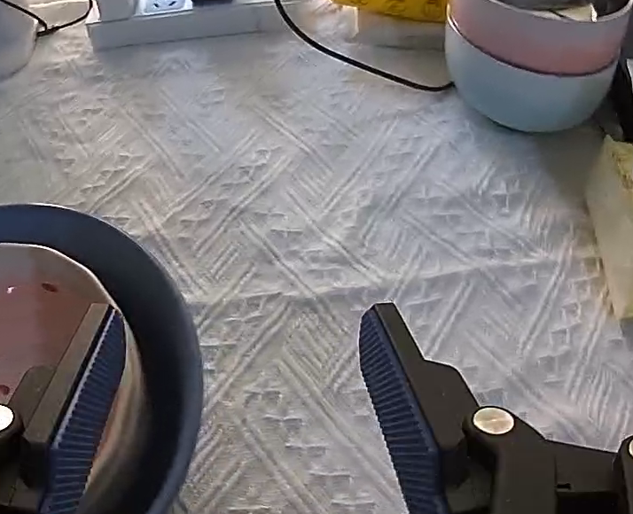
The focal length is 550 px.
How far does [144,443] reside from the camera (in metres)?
0.165

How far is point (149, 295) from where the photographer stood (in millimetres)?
184

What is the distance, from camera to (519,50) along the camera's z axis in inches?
10.67

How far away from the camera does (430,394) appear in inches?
3.65

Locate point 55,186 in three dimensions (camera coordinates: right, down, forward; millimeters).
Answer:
(-168, -42, 322)

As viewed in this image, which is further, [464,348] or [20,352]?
[464,348]

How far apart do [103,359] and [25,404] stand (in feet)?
0.076

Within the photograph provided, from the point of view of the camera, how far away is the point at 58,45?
421 millimetres

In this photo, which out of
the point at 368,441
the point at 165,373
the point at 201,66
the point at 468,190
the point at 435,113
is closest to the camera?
the point at 165,373

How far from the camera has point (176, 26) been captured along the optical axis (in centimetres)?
41.0

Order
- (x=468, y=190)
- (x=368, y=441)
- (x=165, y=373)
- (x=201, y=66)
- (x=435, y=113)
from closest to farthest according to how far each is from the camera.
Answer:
(x=165, y=373) < (x=368, y=441) < (x=468, y=190) < (x=435, y=113) < (x=201, y=66)

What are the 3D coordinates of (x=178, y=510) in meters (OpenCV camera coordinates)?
(-0.055, 0.111, 0.213)

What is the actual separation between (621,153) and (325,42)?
0.249 metres

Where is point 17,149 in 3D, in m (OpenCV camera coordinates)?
(-0.213, -0.072, 0.342)

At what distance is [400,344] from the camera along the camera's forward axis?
107mm

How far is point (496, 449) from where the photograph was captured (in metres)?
0.079

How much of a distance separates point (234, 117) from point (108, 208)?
0.354 feet

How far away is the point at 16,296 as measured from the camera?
19.4cm

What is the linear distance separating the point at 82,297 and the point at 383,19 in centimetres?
31.9

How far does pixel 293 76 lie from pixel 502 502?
36.0 cm

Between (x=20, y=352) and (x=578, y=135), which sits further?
(x=578, y=135)

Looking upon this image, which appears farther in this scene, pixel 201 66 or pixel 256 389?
pixel 201 66

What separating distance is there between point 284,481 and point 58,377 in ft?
0.509
